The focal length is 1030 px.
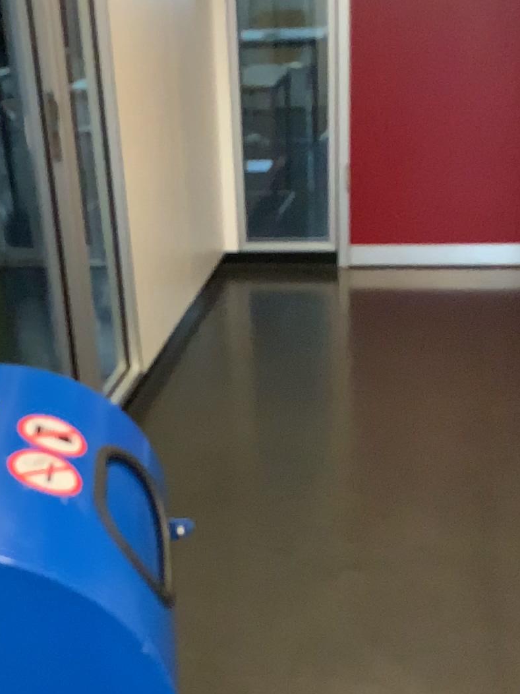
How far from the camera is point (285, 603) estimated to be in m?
2.47

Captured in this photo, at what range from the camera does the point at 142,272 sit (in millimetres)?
3654

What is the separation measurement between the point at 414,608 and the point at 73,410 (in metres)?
1.60

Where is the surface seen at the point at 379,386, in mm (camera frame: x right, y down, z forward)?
(417, 137, 3632)

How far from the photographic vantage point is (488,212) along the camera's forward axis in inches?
187

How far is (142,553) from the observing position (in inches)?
38.1

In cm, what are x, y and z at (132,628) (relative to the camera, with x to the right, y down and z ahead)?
(-10, 23, 82)

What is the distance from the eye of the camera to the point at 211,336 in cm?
413

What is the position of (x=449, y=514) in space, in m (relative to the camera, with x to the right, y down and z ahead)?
(0.51, 0.46, 2.82)

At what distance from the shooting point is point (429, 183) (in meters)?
4.74

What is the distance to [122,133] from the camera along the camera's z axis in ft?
11.4

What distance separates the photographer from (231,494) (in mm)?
2953

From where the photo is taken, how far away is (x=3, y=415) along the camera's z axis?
0.99 metres
